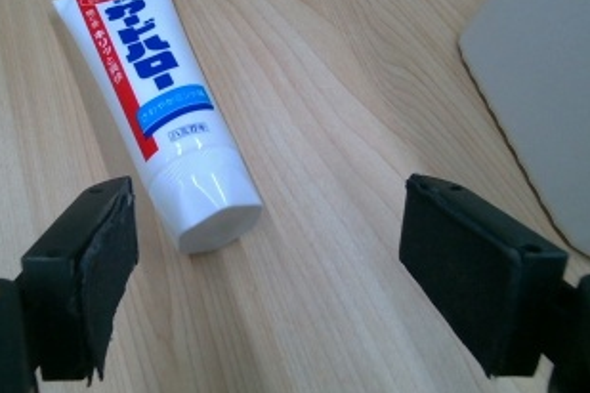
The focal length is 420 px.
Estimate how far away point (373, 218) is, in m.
0.18
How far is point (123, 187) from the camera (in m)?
0.09
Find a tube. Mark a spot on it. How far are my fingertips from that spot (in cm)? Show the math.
Where the fingertips would meet: pixel (267, 195), depth ~ 11.2 cm
Tube: pixel (159, 105), depth ~ 15.9 cm
Ahead = object depth - fingertip depth = 15.9 - 11.2 = 4.7 cm
Right of the fingertips ~ -3.7 cm
Down from the fingertips ~ -3.2 cm
Straight-line distance = sqrt(ahead**2 + right**2 + down**2) = sqrt(4.7**2 + (-3.7)**2 + (-3.2)**2) = 6.8 cm
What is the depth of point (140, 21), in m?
0.19
